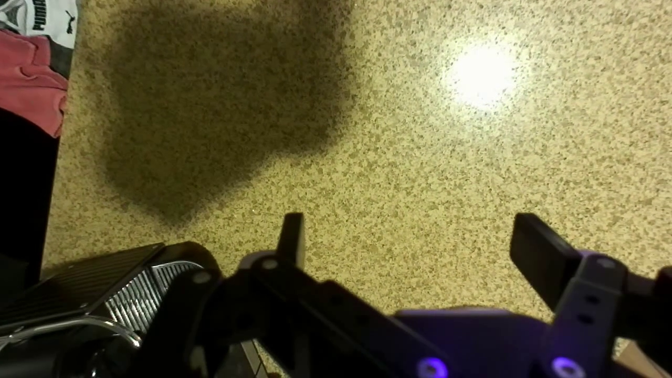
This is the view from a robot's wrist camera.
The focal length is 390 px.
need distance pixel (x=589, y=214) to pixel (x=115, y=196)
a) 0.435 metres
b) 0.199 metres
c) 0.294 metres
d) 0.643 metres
d)
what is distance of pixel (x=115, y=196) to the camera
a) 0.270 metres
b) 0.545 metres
b)
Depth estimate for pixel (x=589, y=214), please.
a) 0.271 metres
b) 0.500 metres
b)
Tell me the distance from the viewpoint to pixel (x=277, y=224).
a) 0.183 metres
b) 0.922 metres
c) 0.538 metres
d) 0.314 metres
c)
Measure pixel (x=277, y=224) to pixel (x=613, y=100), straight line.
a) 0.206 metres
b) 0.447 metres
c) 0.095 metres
b)
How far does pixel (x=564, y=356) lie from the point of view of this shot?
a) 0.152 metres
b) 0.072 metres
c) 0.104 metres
b)
